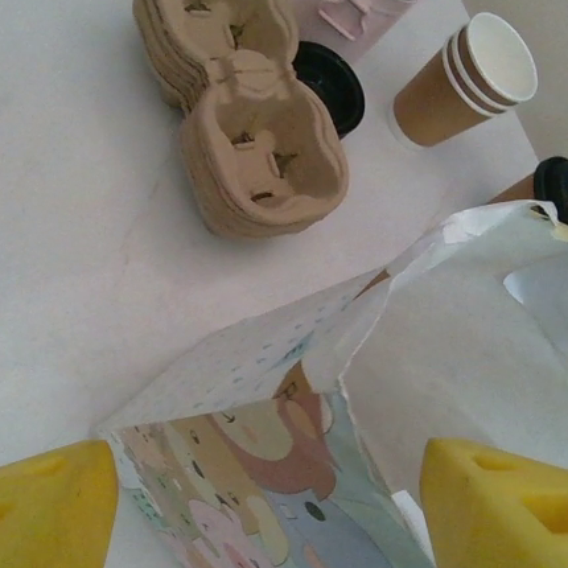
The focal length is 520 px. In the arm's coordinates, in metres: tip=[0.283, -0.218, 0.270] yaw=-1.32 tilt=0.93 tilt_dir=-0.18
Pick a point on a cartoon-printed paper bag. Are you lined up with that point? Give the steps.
Cartoon-printed paper bag: pixel (266, 455)
Going straight down, the gripper lands at: (58, 471)
Error right in the image ≈ 0.015 m
Error up in the image ≈ 0.003 m
Image right, in the arm's axes = (cos(yaw), sin(yaw)) = (cos(-1.32), sin(-1.32)) = (0.248, -0.969)
Image up, in the arm's axes = (-sin(yaw), cos(yaw)) = (0.969, 0.248)
Move = error right × image right + error up × image up = 0.015 × (0.248, -0.969) + 0.003 × (0.969, 0.248) = (0.007, -0.014) m
Goal = tip + move = (0.283, -0.218) + (0.007, -0.014) = (0.290, -0.232) m
Distance to move = √(0.007² + (-0.014)²) = 0.016 m
Lined up (within 0.02 m)? 0.016 < 0.02, so yes
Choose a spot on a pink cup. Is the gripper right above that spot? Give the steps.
Pink cup: pixel (345, 12)
Going straight down, the gripper lands at: (58, 471)
Error right in the image ≈ 0.164 m
Error up in the image ≈ 0.349 m
Image right, in the arm's axes = (cos(yaw), sin(yaw)) = (cos(-1.32), sin(-1.32)) = (0.248, -0.969)
Image up, in the arm's axes = (-sin(yaw), cos(yaw)) = (0.969, 0.248)
Move = error right × image right + error up × image up = 0.164 × (0.248, -0.969) + 0.349 × (0.969, 0.248) = (0.379, -0.072) m
Goal = tip + move = (0.283, -0.218) + (0.379, -0.072) = (0.662, -0.290) m
Distance to move = √(0.379² + (-0.072)²) = 0.386 m
Lined up (within 0.02 m)? 0.386 ≥ 0.02, so no
